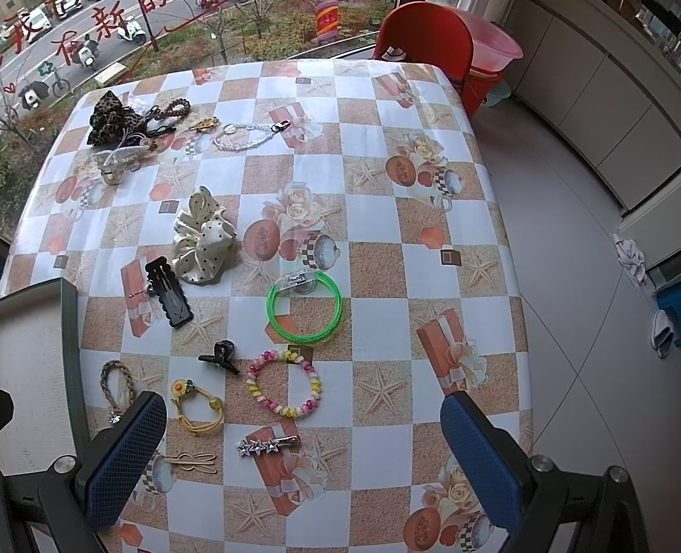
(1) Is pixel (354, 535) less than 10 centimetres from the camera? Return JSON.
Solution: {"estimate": false}
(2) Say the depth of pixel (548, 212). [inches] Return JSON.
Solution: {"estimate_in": 45.3}
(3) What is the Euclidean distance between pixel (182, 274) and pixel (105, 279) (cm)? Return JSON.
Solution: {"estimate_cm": 11.3}
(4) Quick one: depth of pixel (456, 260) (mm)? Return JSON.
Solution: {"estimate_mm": 371}
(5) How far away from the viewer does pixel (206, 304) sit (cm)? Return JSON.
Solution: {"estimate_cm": 32.7}
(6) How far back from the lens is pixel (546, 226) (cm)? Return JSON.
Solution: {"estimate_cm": 112.2}
